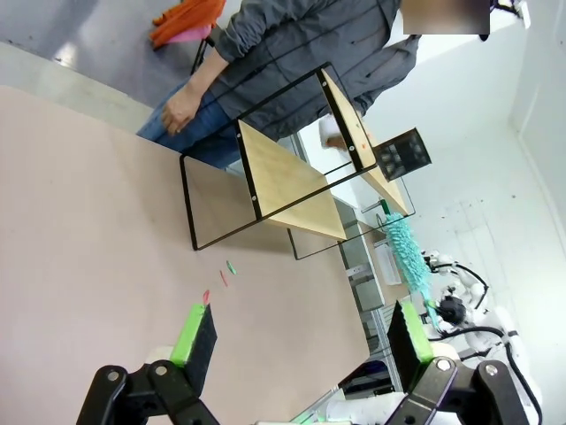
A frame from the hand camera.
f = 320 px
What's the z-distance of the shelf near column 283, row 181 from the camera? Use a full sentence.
Seen from the camera, the shelf near column 283, row 181 lies at a depth of 64.0 centimeters.
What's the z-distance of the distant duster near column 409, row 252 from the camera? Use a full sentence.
Seen from the camera, the distant duster near column 409, row 252 lies at a depth of 93.9 centimeters.
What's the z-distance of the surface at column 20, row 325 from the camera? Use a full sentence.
Seen from the camera, the surface at column 20, row 325 lies at a depth of 27.1 centimeters.
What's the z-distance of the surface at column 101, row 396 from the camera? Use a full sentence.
Seen from the camera, the surface at column 101, row 396 lies at a depth of 7.5 centimeters.
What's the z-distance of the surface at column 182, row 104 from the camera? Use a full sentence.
Seen from the camera, the surface at column 182, row 104 lies at a depth of 67.2 centimeters.
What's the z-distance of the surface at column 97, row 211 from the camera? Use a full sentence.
Seen from the camera, the surface at column 97, row 211 lies at a depth of 44.1 centimeters.
